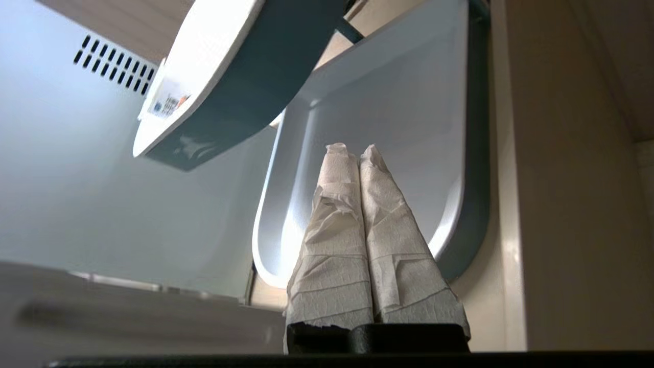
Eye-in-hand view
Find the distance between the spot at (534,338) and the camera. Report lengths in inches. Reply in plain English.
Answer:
In this image, the depth of the spot at (534,338) is roughly 9.3 inches.
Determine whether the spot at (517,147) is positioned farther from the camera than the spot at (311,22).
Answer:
Yes
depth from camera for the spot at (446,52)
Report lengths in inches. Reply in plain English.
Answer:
As far as I can tell, the spot at (446,52) is 15.9 inches from the camera.
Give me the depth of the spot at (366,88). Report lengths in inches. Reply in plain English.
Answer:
The spot at (366,88) appears at a camera distance of 20.3 inches.
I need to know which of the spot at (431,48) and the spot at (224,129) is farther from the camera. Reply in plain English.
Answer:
Checking the spot at (431,48) against the spot at (224,129), the farther from the camera turns out to be the spot at (431,48).
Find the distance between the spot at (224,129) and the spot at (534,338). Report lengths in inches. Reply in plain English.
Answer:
A straight line from the spot at (224,129) to the spot at (534,338) would be 10.9 inches long.
